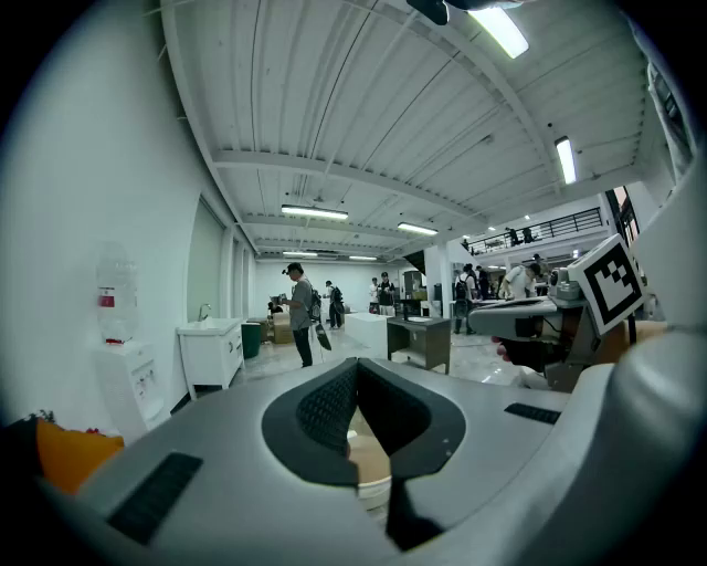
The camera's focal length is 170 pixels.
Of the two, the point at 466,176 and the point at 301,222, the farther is the point at 301,222.
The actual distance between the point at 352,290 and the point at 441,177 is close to 3.8 m.
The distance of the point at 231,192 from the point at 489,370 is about 5.0 m.
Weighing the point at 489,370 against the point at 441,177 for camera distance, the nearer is the point at 489,370.
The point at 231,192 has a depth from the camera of 2.4 m.
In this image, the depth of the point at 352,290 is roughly 5.2 m.
